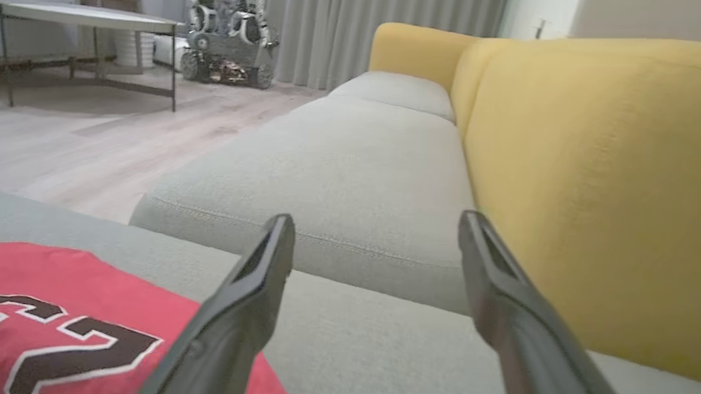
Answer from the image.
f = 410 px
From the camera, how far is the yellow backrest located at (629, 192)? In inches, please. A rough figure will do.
About 17 in
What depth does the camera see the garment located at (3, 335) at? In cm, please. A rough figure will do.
About 19 cm
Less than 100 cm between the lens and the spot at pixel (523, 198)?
Yes
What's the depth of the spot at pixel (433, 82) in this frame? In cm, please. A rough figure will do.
About 263 cm
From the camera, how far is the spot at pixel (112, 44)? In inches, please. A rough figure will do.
About 122 in
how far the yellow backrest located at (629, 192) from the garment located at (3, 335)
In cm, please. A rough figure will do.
About 52 cm
